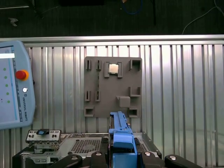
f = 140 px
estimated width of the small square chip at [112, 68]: 34 millimeters
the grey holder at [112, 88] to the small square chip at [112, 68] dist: 69 millimeters
